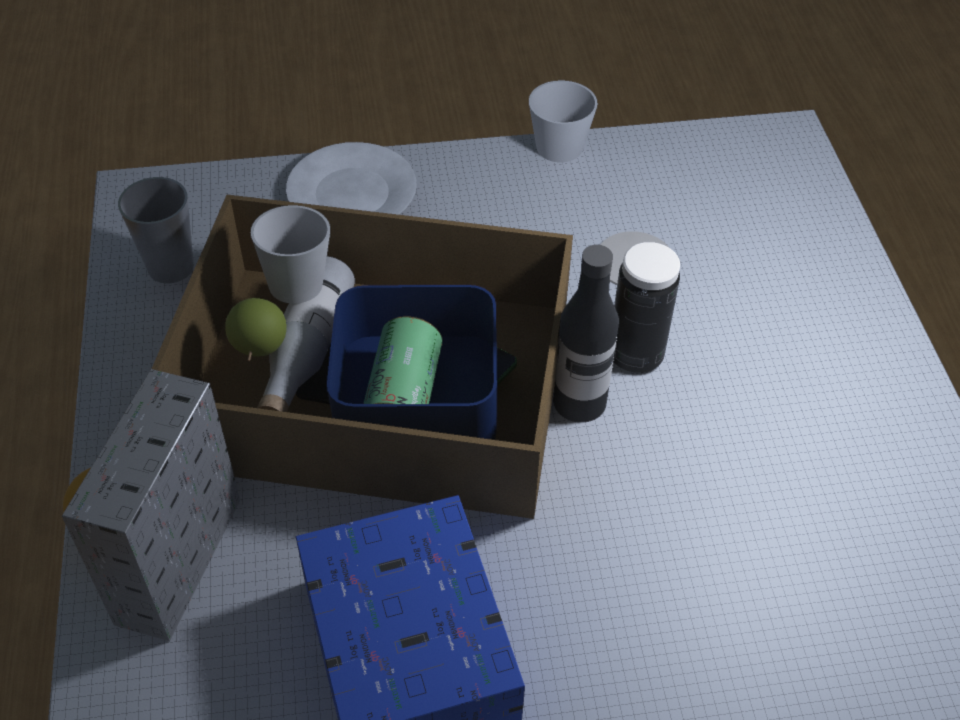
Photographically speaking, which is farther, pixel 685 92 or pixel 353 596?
pixel 685 92

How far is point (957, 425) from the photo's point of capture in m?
1.326

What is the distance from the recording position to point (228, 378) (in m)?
1.354

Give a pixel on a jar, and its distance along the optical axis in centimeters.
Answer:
(645, 305), 127.5 centimeters

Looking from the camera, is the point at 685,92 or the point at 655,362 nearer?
the point at 655,362

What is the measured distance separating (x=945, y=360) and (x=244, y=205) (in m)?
1.726

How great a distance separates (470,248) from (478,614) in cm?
46.4

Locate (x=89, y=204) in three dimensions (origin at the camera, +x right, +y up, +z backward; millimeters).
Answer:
(-919, 366, -2823)

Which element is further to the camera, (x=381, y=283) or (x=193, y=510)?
(x=381, y=283)

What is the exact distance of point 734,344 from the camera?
1398 millimetres

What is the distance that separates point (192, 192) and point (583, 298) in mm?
616

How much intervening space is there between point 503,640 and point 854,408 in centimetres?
52.4

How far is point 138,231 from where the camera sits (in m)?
1.373

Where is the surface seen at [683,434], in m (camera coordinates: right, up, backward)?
(0.223, -0.082, -1.314)

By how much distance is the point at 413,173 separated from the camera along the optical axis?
155.7 centimetres

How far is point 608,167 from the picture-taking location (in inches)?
62.73

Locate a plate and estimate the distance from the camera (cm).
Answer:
[353,178], 156.8 cm

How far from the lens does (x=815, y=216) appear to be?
1537mm

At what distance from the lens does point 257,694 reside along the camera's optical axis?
3.666 feet
